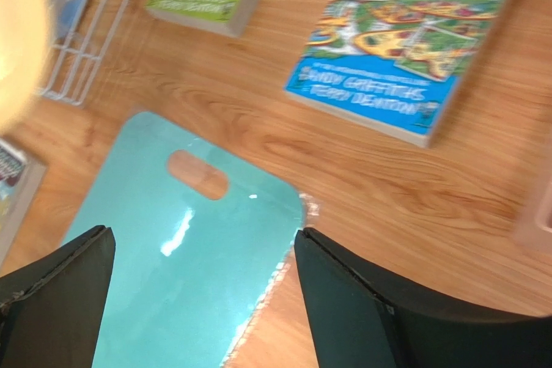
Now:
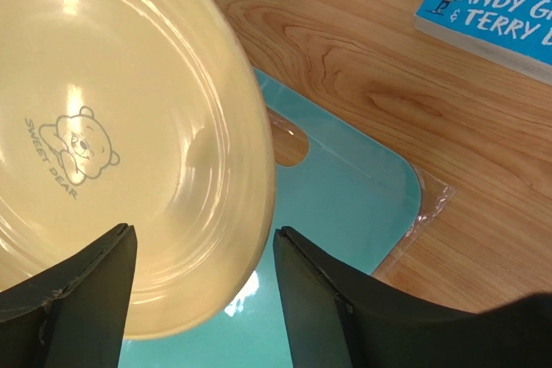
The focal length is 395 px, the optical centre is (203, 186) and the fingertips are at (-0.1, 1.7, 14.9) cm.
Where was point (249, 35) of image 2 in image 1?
[185, 110]
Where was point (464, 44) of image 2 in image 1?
[315, 105]
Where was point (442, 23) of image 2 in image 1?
[300, 93]
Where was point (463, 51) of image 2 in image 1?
[316, 110]
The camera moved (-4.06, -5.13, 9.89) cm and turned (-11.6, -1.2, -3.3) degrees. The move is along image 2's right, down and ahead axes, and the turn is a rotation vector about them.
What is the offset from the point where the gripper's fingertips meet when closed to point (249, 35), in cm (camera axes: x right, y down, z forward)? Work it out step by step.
Match in image 1: (185, 110)
Lens distortion: small
Corrected for the turn = (185, 110) rotated by (11.6, 1.2, 3.3) degrees = (200, 22)
Parallax in x = 200 - 249 = -49 px
Pixels from centre = 200 - 203 = -3 px
Depth = (focal length * move right - pixels from centre * move ahead) / parallax = (395 * (-4.06) - (-3) * 9.89) / (-49) = (-1603.7 - (-29.67)) / (-49) = -1574.03 / (-49) = 32.1 cm
Right of the camera = (x - centre x) * depth / focal length = (249 - 203) * 32.1 / 395 = 3.7 cm
Down from the camera = (y - centre y) * depth / focal length = (35 - 186) * 32.1 / 395 = -12.3 cm
From the fingertips = (right, down, depth) - fingertips = (3.7, -12.3, 32.1) - (-0.1, 1.7, 14.9) = (3.8, -14.0, 17.2) cm
Would the fingertips close on that exact spot? no
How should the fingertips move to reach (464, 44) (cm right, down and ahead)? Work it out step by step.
Match in image 1: (315, 105)
Lens distortion: small
Corrected for the turn = (315, 105) rotated by (11.6, 1.2, 3.3) degrees = (339, 24)
Parallax in x = 339 - 464 = -125 px
Pixels from centre = 339 - 203 = 136 px
Depth = (focal length * move right - pixels from centre * move ahead) / parallax = (395 * (-4.06) - 136 * 9.89) / (-125) = (-1603.7 - 1345.04) / (-125) = -2948.74 / (-125) = 23.6 cm
Right of the camera: about 15.8 cm
Down from the camera: about -8.6 cm
From the fingertips = (right, down, depth) - fingertips = (15.8, -8.6, 23.6) - (-0.1, 1.7, 14.9) = (15.9, -10.3, 8.7) cm
Would the fingertips close on that exact spot? no
